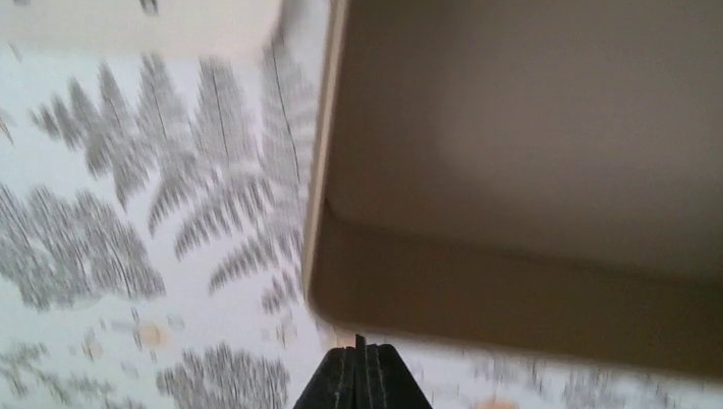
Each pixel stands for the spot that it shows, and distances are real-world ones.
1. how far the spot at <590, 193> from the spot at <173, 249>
Just about 5.8 inches.
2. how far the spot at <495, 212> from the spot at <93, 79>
Just about 5.4 inches.
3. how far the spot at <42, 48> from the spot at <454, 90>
Just about 5.0 inches.
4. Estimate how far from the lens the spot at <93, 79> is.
5.4 inches.
